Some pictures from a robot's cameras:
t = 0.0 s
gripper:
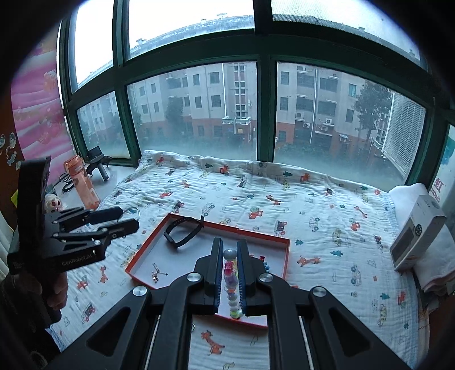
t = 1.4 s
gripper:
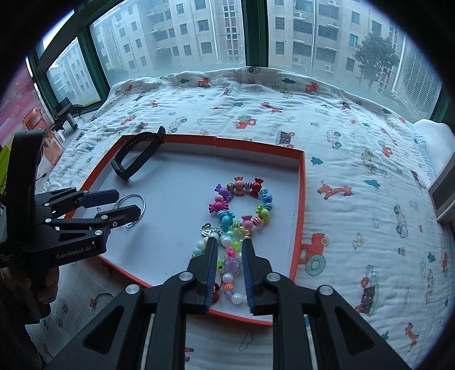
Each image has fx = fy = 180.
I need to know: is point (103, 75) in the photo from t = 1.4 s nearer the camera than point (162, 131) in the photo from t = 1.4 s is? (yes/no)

No.

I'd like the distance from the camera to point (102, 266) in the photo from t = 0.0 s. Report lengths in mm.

From where the picture was taken, point (102, 266) in the photo from t = 0.0 s is about 325 millimetres away.

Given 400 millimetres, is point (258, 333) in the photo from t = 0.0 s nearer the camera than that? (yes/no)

Yes.

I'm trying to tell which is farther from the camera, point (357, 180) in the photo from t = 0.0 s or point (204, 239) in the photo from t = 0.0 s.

Seen from the camera, of point (357, 180) in the photo from t = 0.0 s and point (204, 239) in the photo from t = 0.0 s the further one is point (357, 180) in the photo from t = 0.0 s.

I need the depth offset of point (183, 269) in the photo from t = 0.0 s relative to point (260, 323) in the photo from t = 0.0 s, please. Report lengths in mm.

The depth of point (183, 269) in the photo from t = 0.0 s exceeds that of point (260, 323) in the photo from t = 0.0 s by 99 millimetres.

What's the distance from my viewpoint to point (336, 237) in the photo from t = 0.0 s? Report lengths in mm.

The depth of point (336, 237) in the photo from t = 0.0 s is 360 millimetres.

